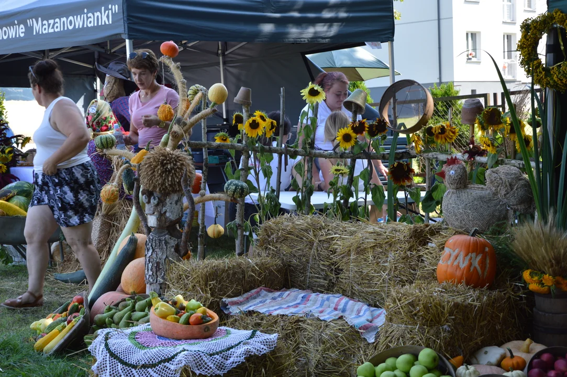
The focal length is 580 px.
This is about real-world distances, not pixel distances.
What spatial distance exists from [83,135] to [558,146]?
110 inches

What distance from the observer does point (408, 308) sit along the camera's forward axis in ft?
7.43

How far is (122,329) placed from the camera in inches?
93.2

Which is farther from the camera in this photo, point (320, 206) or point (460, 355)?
point (320, 206)

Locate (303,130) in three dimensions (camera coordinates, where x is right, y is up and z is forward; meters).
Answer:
(0.13, 0.37, 3.71)

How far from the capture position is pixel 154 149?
3.05 m

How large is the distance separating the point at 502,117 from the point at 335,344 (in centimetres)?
155

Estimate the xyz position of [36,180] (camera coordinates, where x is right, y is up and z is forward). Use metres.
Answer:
(-1.65, 0.05, 3.89)

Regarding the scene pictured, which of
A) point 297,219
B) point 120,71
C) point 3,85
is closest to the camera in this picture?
point 297,219

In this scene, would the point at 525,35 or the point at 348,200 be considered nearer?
the point at 525,35

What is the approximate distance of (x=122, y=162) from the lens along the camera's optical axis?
4.75 meters

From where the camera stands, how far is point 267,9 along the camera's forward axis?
5.37 meters

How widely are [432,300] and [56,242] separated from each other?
403cm

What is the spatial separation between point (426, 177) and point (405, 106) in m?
8.66

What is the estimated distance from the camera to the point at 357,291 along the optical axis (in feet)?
10.00

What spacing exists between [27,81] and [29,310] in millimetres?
6394

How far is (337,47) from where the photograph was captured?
7.50 m

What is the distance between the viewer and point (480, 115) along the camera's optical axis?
323 centimetres

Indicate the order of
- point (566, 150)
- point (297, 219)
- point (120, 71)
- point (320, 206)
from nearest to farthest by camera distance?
point (566, 150) < point (297, 219) < point (320, 206) < point (120, 71)

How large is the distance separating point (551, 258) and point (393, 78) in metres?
4.01

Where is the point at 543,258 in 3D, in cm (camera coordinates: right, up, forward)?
(105, -28, 235)

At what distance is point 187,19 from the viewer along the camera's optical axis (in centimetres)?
503
